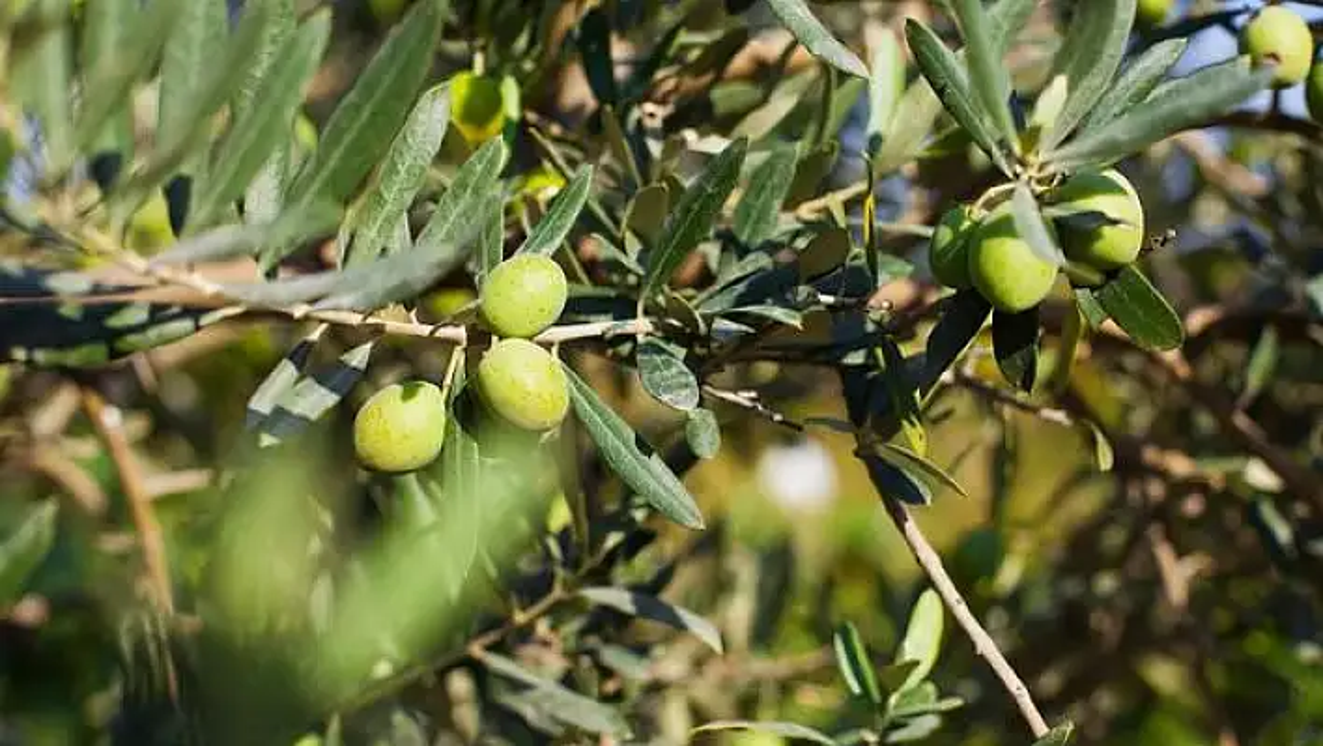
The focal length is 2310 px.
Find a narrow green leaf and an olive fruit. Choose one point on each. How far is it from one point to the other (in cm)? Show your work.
Narrow green leaf: pixel (1163, 114), depth ~ 45.1 cm
Olive fruit: pixel (1008, 266), depth ~ 47.3 cm
Difference across the image ~ 3.9 cm
Depth difference = 47.3 - 45.1 = 2.2 cm
Total distance = sqrt(difference across the image**2 + depth difference**2) = sqrt(3.9**2 + 2.2**2) = 4.5 cm
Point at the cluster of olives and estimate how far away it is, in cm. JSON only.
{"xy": [497, 374], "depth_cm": 47.8}
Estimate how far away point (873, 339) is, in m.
0.548
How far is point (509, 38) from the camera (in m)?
0.640
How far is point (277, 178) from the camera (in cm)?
49.9
